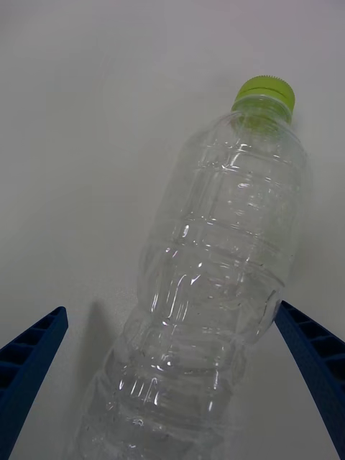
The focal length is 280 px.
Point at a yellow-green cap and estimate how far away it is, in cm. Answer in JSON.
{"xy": [273, 87], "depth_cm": 13.9}
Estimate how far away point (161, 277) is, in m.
0.11
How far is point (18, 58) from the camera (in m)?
0.23
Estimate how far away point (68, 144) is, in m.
0.20
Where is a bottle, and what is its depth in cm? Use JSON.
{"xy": [221, 249], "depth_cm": 10.7}
